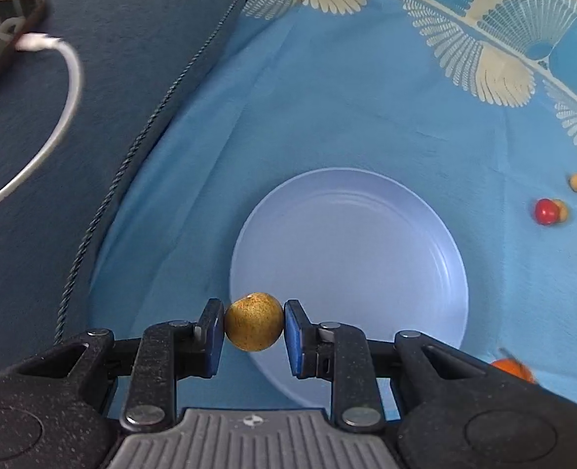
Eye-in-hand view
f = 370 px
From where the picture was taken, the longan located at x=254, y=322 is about 13.1 cm away.
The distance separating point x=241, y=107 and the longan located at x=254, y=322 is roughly 25.7 cm.
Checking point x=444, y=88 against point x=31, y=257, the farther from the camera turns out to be point x=444, y=88.
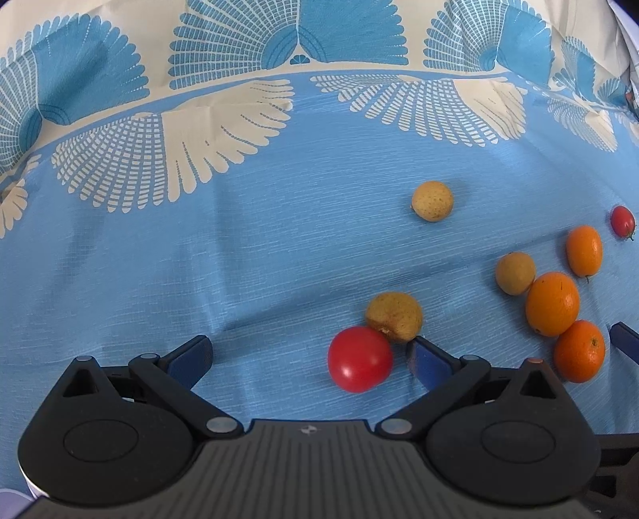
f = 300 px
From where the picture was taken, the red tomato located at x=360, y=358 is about 12.3 cm away.
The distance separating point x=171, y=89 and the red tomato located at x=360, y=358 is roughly 31.1 cm.
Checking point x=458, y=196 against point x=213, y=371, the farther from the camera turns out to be point x=458, y=196.
